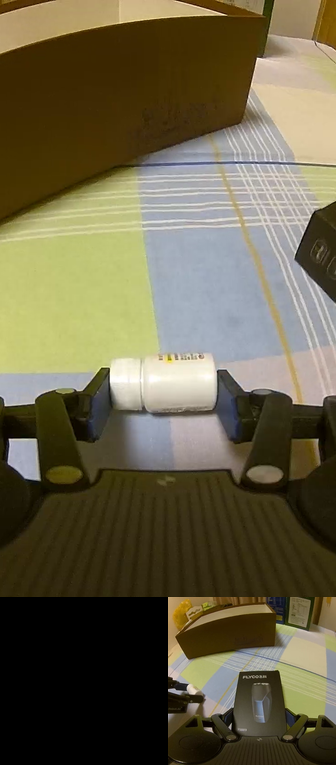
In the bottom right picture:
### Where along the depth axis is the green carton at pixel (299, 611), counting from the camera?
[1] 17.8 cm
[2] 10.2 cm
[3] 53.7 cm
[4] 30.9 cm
[4]

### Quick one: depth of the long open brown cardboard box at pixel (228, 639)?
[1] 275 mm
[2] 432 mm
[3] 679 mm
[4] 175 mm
[1]

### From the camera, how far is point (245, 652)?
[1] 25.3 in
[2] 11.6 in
[2]

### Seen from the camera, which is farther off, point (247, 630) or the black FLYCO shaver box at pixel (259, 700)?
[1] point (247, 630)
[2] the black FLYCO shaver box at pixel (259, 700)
[1]

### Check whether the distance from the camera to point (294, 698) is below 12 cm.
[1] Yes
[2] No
[2]

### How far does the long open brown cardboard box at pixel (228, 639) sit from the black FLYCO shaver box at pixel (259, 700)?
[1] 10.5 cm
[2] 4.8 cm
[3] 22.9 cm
[3]

